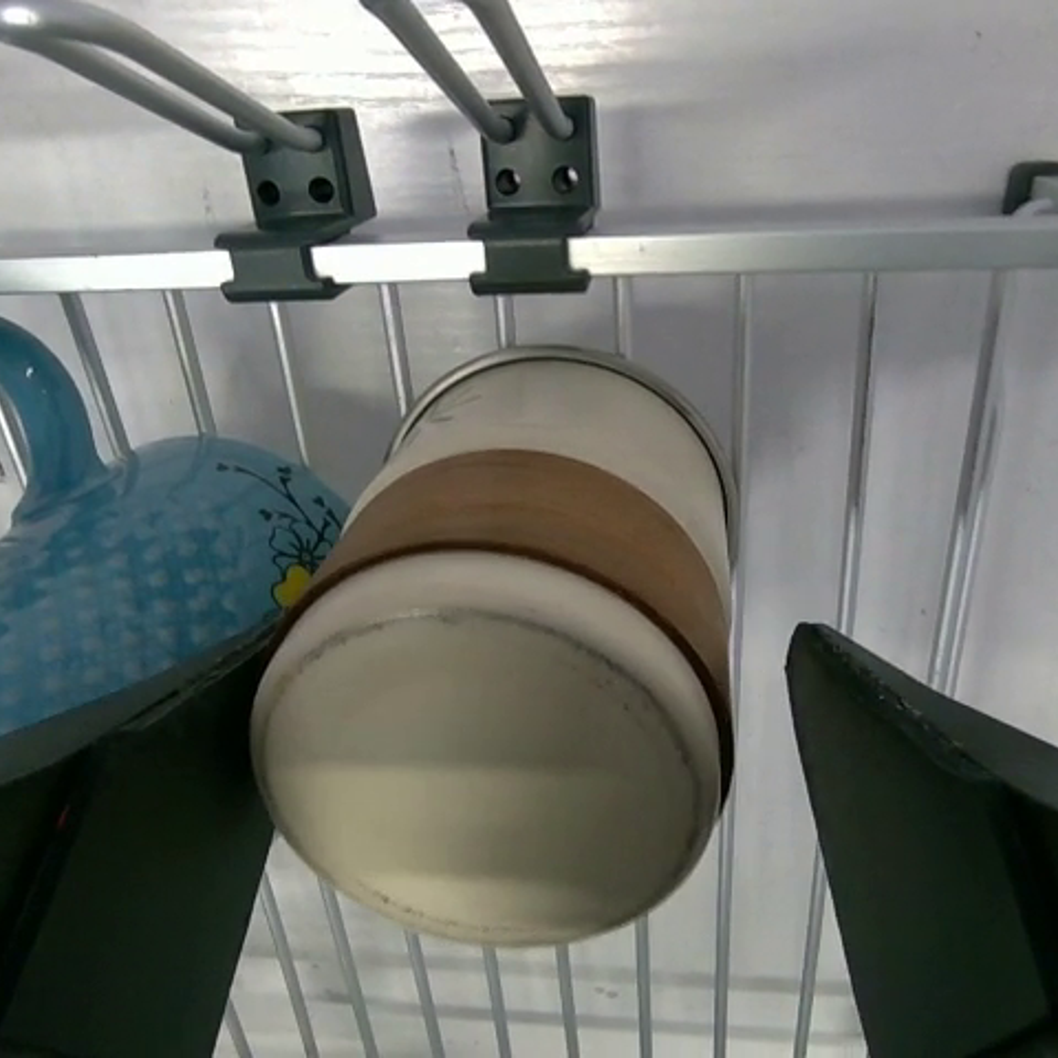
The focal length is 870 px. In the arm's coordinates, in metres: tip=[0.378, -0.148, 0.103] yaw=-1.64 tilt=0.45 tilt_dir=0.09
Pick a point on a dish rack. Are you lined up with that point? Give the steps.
Dish rack: pixel (358, 997)
Spot straight below the gripper: (548, 637)
Error right in the picture ~ -0.094 m
Error up in the picture ~ -0.240 m
Picture right, in the arm's axes = (cos(yaw), sin(yaw)) = (cos(-1.64), sin(-1.64)) = (-0.069, -0.998)
Picture up, in the arm's axes = (-sin(yaw), cos(yaw)) = (0.998, -0.069)
Move = error right * picture right + error up * picture up = -0.094 * (-0.069, -0.998) + (-0.240) * (0.998, -0.069) = (-0.233, 0.110) m
Target = tip + move = (0.378, -0.148) + (-0.233, 0.110) = (0.145, -0.038) m
Distance to move = sqrt((-0.233)**2 + 0.110**2) = 0.258 m
Lined up (within 0.02 m)? 0.258 >= 0.02, so no
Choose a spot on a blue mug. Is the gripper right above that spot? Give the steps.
Blue mug: pixel (133, 563)
Spot straight below the gripper: (548, 637)
Error right in the picture ~ -0.072 m
Error up in the picture ~ 0.012 m
Picture right, in the arm's axes = (cos(yaw), sin(yaw)) = (cos(-1.64), sin(-1.64)) = (-0.069, -0.998)
Picture up, in the arm's axes = (-sin(yaw), cos(yaw)) = (0.998, -0.069)
Move = error right * picture right + error up * picture up = -0.072 * (-0.069, -0.998) + 0.012 * (0.998, -0.069) = (0.017, 0.071) m
Target = tip + move = (0.378, -0.148) + (0.017, 0.071) = (0.395, -0.077) m
Distance to move = sqrt(0.017**2 + 0.071**2) = 0.073 m
Lined up (within 0.02 m)? 0.073 >= 0.02, so no
